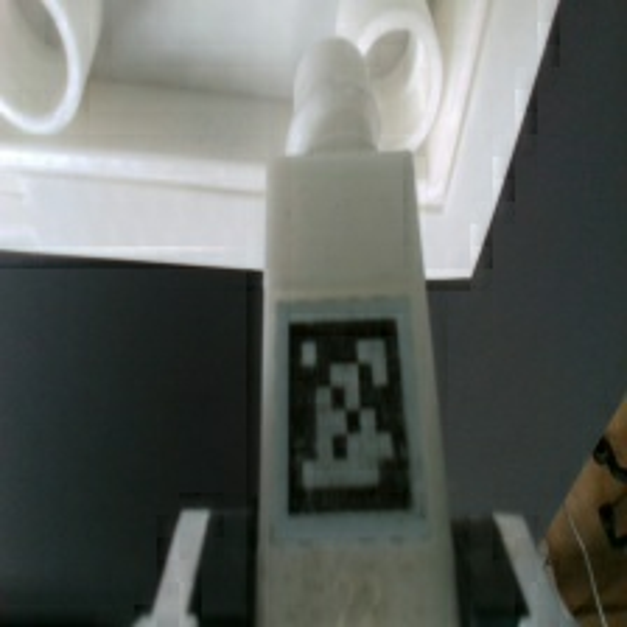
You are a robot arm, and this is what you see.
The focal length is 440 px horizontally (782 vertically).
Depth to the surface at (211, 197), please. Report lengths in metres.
about 0.162 metres
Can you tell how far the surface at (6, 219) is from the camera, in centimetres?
about 16.0 centimetres
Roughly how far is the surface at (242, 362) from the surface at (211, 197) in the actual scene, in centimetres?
about 9.0 centimetres
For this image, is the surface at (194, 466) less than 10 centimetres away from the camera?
no
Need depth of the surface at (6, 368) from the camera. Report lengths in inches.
about 9.1 inches
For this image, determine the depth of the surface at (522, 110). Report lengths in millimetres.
about 155 millimetres
